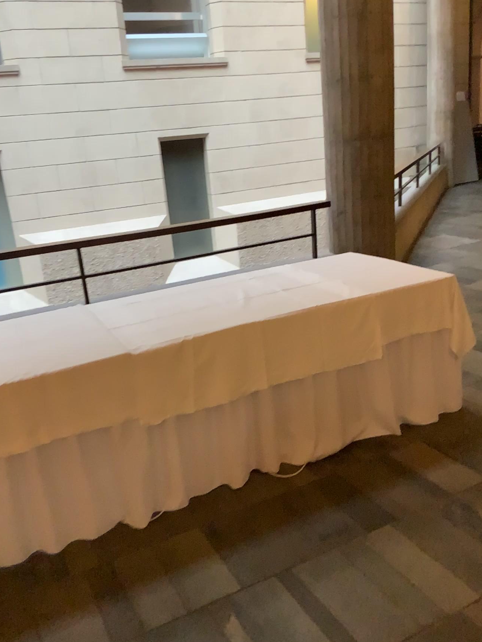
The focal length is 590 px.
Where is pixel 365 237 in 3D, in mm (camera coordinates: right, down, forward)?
(966, -647, 4588)

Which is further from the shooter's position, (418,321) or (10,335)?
(418,321)

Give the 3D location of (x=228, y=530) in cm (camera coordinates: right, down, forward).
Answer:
(-5, 83, 237)

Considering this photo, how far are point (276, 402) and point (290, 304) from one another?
0.45 meters

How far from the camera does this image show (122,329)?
2552mm

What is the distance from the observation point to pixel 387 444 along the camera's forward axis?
2920 mm

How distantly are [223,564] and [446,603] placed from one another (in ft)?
2.53

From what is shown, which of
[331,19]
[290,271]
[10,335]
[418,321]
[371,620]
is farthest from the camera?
[331,19]

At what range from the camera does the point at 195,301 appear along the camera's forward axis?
2.89m

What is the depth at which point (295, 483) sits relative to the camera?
2.65 m

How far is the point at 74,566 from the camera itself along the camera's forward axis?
225 centimetres

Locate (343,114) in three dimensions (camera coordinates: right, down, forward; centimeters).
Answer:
(77, -155, 442)

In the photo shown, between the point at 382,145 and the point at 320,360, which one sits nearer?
the point at 320,360

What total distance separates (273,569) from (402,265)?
183 cm

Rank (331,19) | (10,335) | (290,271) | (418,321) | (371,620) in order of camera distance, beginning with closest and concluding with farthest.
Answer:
1. (371,620)
2. (10,335)
3. (418,321)
4. (290,271)
5. (331,19)

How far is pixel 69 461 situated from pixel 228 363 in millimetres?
743

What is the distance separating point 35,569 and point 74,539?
7.5 inches

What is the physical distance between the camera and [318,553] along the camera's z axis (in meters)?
2.21

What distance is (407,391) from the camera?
302cm

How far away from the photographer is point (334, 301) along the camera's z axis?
2.72 metres

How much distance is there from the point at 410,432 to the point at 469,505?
646 millimetres

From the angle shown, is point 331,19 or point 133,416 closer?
point 133,416

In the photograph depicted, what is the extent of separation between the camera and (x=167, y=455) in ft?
8.21
